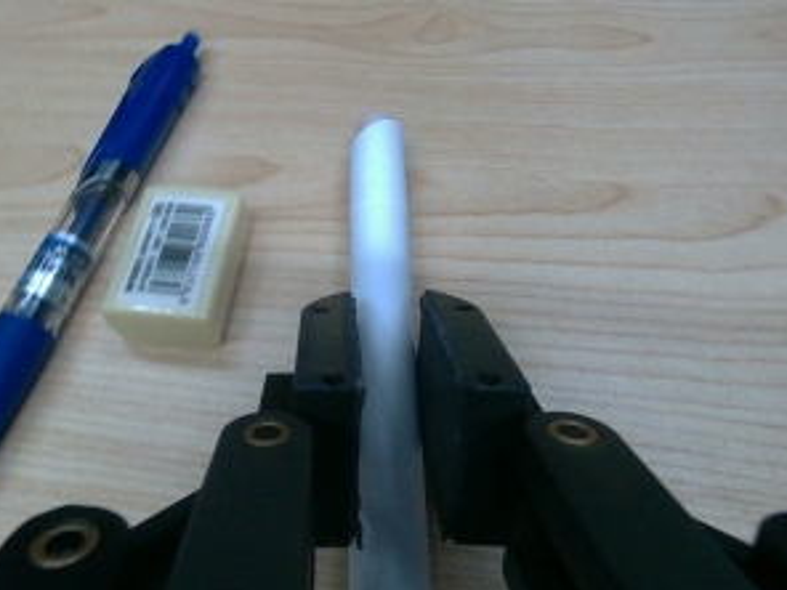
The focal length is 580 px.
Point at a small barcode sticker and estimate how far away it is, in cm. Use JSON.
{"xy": [171, 256], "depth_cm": 11.6}
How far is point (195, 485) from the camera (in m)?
0.11
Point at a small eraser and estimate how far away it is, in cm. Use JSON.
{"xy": [166, 301], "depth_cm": 11.1}
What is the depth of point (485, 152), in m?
0.14
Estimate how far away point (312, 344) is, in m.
0.08
